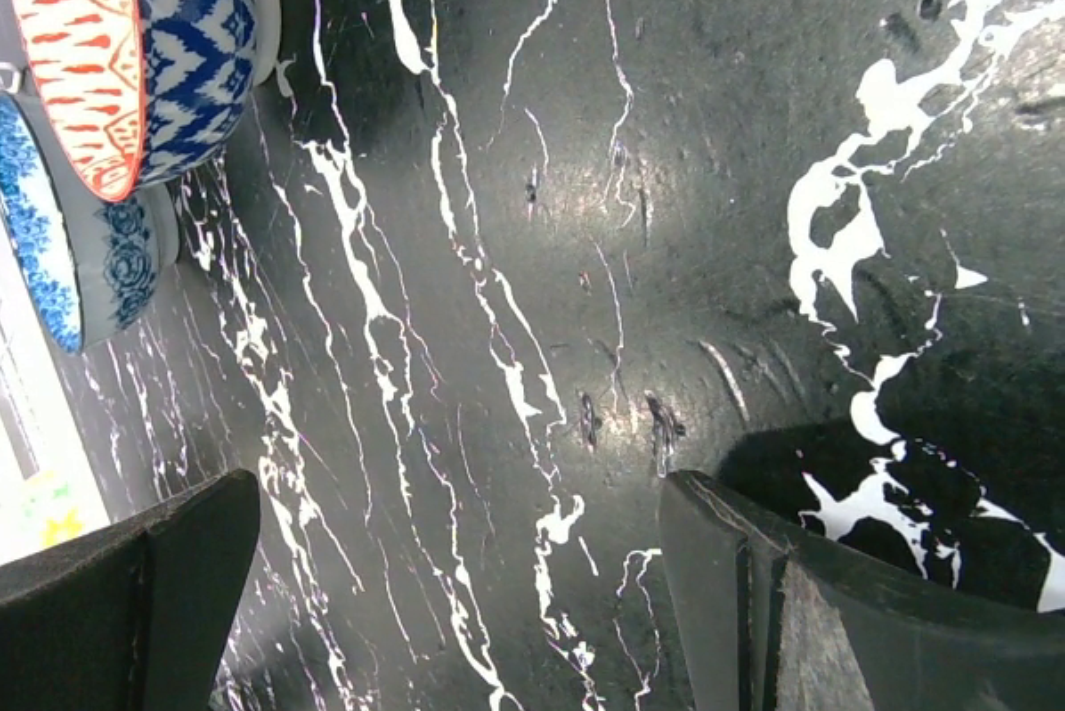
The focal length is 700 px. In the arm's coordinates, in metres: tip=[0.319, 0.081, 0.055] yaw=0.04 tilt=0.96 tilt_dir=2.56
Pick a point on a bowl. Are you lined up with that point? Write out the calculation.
Bowl: at (93, 253)
Going straight down, the gripper lands at: (587, 428)
Gap right in the picture ≈ -0.221 m
Gap up in the picture ≈ 0.018 m
Picture right, in the arm's axes = (cos(yaw), sin(yaw)) = (cos(0.04), sin(0.04)) = (0.999, 0.040)
Picture up, in the arm's axes = (-sin(yaw), cos(yaw)) = (-0.040, 0.999)
Move = gap right × picture right + gap up × picture up = -0.221 × (0.999, 0.040) + 0.018 × (-0.040, 0.999) = (-0.221, 0.009) m
Goal = tip + move = (0.319, 0.081) + (-0.221, 0.009) = (0.098, 0.090) m
Length of the move = √((-0.221)² + 0.009²) = 0.221 m
Lined up (within 0.02 m)? 0.221 ≥ 0.02, so no
